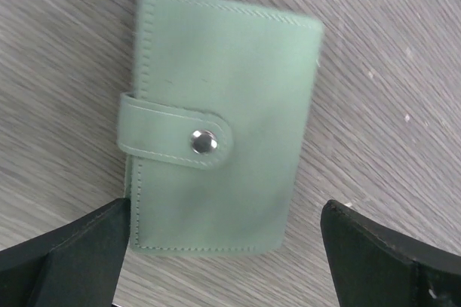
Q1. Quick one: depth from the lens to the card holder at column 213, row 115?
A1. 13 centimeters.

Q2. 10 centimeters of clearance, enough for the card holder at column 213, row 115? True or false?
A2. True.

